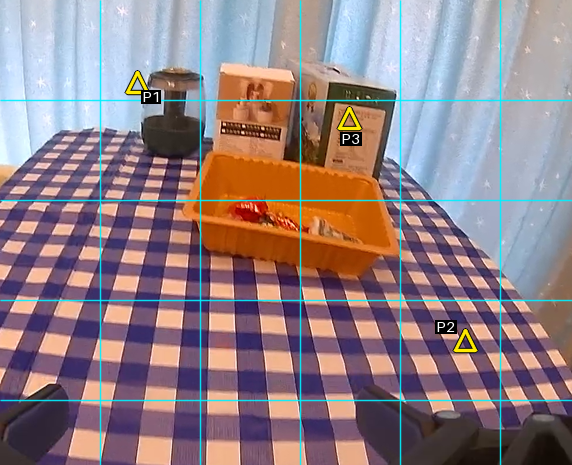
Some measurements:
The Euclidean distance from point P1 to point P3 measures 24.4 inches.
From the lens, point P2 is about 19.6 inches away.
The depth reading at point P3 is 28.2 inches.
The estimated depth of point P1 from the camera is 41.4 inches.
